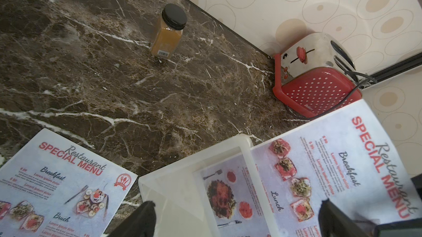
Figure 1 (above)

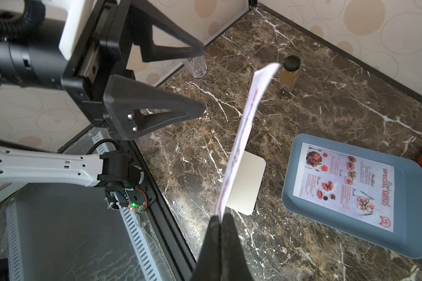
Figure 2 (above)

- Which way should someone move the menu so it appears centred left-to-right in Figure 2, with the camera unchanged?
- left
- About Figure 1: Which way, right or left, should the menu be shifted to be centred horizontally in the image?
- right
